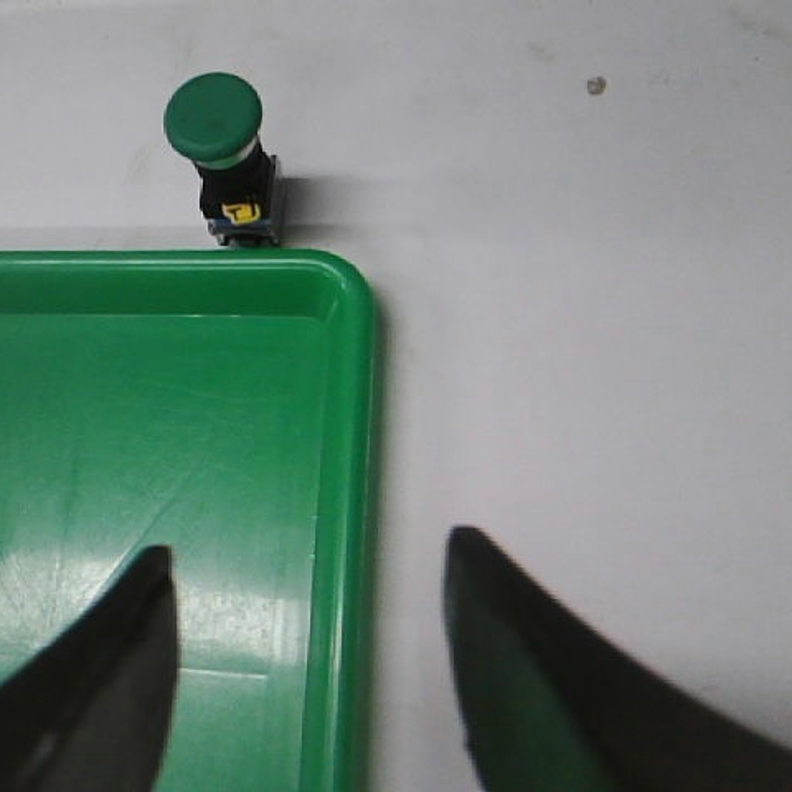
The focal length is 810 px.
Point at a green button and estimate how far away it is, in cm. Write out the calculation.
Location: (213, 114)
Endpoints: (178, 152), (247, 83)
Size in pixels = √((247 − 178)² + (152 − 83)²) = 98 px
Physical size ≈ 3.8 cm
Distance from the camera = focal length × physical size / size in pixels = 810 × 3.8 / 98 = 31.4 cm
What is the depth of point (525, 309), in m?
0.35
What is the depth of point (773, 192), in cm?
34.9
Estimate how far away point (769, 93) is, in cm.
36.5
